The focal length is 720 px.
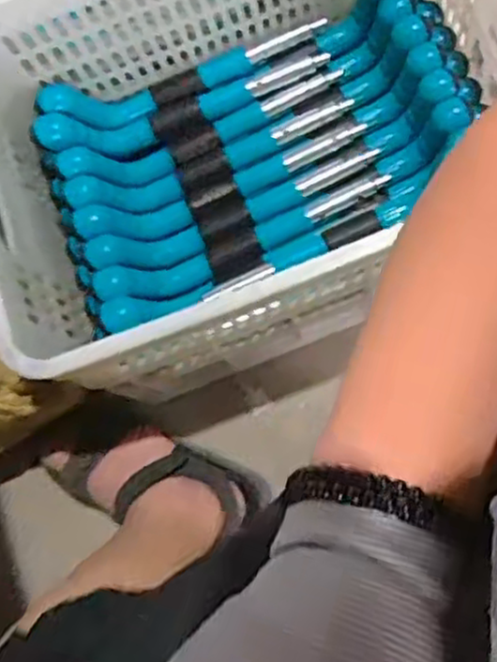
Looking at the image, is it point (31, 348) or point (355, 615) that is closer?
point (355, 615)

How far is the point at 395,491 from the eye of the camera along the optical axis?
0.235m

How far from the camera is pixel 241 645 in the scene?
22.1 cm

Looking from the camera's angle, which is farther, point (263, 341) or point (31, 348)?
point (263, 341)

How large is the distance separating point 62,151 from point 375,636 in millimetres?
659

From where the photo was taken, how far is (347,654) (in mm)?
209

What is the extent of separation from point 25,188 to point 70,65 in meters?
0.137

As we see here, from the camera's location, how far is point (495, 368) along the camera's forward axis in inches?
10.33

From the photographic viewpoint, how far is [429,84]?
2.319 ft

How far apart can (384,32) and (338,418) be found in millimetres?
628

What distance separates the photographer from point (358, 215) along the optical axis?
740mm

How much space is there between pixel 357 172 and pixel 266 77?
6.12 inches

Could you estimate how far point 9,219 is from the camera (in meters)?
0.692

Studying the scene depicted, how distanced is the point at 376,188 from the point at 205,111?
0.211 metres

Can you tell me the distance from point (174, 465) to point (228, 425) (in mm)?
88

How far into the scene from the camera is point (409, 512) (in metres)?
0.231

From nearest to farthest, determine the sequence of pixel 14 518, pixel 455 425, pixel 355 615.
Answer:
pixel 355 615 < pixel 455 425 < pixel 14 518

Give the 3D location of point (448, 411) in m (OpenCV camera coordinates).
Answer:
(0.074, 0.029, 0.259)

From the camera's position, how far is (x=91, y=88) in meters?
0.797

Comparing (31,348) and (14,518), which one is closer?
(31,348)

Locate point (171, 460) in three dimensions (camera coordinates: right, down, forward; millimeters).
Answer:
(-74, 130, 761)

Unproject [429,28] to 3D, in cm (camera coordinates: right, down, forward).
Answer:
(19.6, -32.7, 73.6)

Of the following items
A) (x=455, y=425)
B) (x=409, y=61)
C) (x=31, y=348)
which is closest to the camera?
(x=455, y=425)
